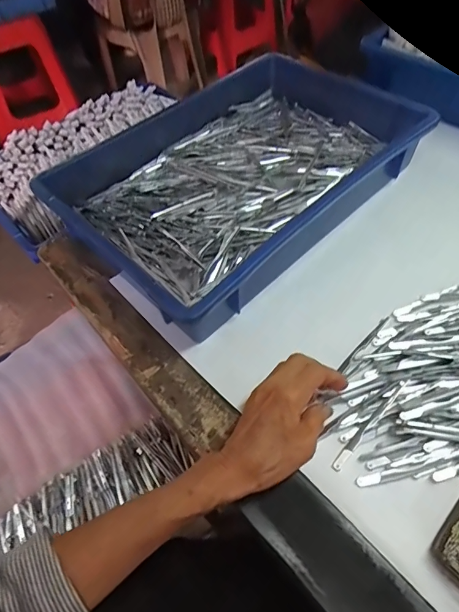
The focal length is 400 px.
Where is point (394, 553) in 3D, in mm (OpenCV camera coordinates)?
(120, 180, 294)

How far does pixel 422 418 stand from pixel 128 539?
0.249 meters

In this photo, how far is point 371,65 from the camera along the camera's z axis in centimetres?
63.8

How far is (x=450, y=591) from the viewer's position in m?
0.283

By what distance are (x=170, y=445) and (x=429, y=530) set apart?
12.10 inches

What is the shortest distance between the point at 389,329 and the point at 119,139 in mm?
395

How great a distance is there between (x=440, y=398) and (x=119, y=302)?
331 mm

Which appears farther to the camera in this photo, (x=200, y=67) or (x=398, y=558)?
(x=200, y=67)

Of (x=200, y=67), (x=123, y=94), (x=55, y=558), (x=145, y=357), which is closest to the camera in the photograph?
(x=55, y=558)

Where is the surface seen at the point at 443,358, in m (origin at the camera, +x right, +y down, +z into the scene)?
(0.197, 0.048, 0.371)

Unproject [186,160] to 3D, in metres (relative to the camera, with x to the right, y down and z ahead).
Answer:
(-0.060, -0.202, 0.564)

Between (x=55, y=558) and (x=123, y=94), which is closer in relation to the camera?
(x=55, y=558)

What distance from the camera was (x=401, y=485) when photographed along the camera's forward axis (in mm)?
325

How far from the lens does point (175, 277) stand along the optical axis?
1.477 feet

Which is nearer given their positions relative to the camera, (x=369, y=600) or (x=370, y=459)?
(x=369, y=600)

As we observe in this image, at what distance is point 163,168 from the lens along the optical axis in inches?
21.88

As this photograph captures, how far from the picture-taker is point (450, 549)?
29.8cm

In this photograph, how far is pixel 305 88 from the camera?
0.622 meters

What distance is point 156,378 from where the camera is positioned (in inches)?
15.42

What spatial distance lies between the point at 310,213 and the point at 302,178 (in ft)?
0.429

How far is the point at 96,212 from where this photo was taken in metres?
0.497

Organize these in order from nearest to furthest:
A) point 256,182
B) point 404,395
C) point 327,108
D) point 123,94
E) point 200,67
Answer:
point 404,395, point 256,182, point 327,108, point 123,94, point 200,67

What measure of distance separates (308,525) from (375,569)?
0.052 m
